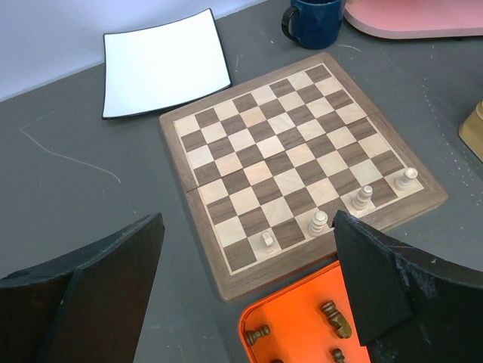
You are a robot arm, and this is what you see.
The lateral offset of the orange tray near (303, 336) from the gripper fingertips is 6 cm right.
The side offset from the fingertips to the chessboard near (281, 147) works out to 5 cm right.
The forward distance from the fingertips along the gripper's pointing direction to the chessboard is 21 cm.
